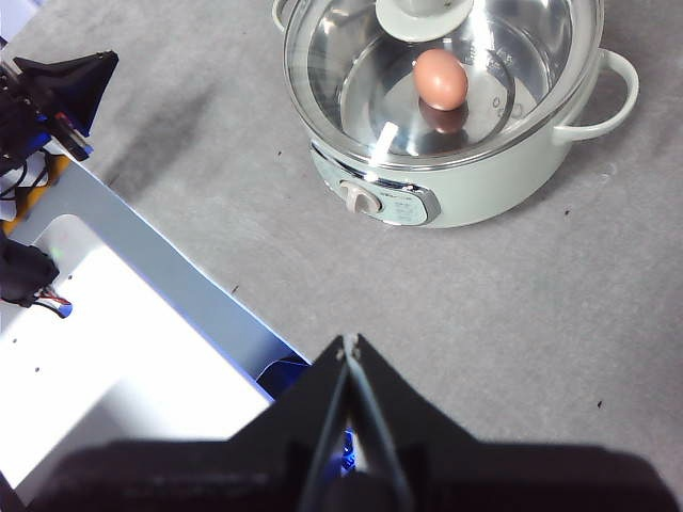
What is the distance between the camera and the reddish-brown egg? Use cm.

42.3 centimetres

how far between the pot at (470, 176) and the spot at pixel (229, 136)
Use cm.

32.0 centimetres

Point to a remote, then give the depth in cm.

I don't see the remote anywhere in the frame.

